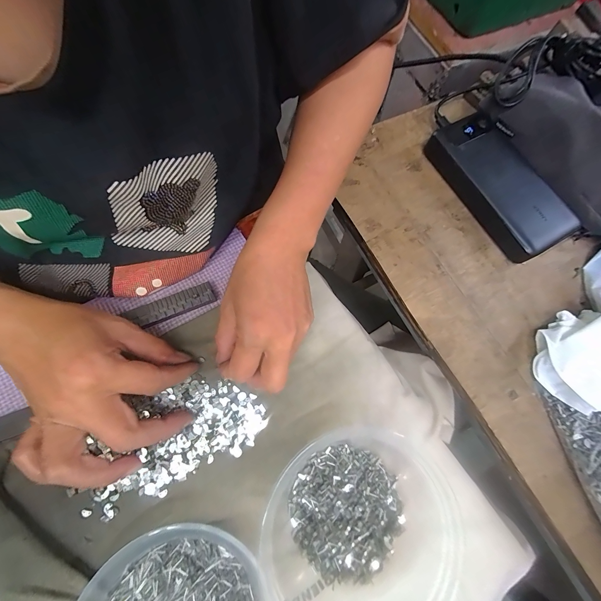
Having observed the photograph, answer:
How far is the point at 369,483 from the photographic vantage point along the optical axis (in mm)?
230

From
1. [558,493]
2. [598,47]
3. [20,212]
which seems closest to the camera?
[20,212]

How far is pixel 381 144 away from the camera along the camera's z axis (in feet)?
1.011

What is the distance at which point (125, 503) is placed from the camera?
0.705 feet

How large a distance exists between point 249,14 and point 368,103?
11.9 cm

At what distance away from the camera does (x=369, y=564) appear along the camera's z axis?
21.4 centimetres

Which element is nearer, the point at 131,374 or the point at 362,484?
the point at 131,374

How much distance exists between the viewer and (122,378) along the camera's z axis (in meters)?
0.184

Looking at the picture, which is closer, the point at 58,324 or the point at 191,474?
the point at 58,324

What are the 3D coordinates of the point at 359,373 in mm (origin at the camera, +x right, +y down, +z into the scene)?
(54, 67, 261)

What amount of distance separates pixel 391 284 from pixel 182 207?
0.191m

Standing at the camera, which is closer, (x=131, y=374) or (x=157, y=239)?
(x=131, y=374)

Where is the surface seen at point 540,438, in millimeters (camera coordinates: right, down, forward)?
(196, 113, 232)

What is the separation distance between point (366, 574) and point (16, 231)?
35.3 cm

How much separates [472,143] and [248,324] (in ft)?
0.956

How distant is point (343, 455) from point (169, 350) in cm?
16.8

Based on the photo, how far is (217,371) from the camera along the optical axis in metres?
0.248

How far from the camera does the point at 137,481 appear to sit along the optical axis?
218mm

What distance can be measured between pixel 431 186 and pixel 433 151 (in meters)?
0.039

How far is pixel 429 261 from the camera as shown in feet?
0.891

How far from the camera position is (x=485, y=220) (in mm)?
282

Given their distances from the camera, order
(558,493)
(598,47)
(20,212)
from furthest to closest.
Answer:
1. (598,47)
2. (558,493)
3. (20,212)

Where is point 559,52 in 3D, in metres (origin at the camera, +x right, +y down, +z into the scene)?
(0.259, -0.248, 0.284)
